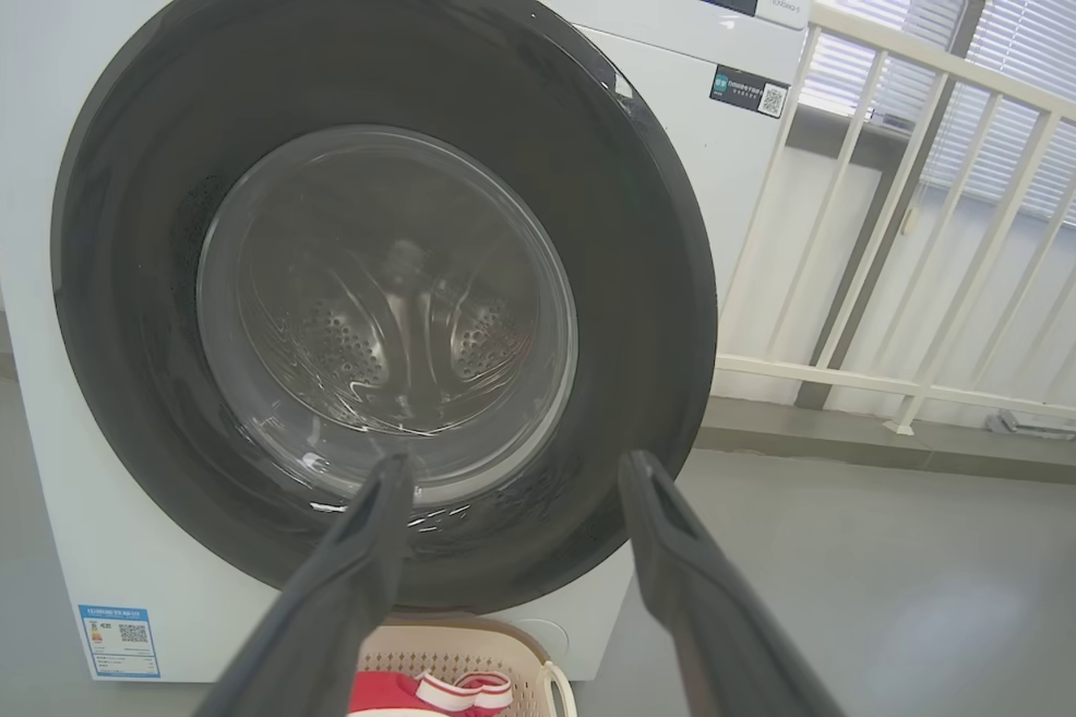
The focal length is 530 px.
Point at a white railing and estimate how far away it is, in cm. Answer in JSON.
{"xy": [925, 385], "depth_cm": 176.5}
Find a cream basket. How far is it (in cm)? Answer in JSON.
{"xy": [475, 645], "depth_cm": 61.4}
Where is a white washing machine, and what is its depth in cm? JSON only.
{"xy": [372, 214], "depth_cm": 44.3}
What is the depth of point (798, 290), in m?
1.514
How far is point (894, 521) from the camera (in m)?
1.341
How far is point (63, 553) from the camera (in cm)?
50.5
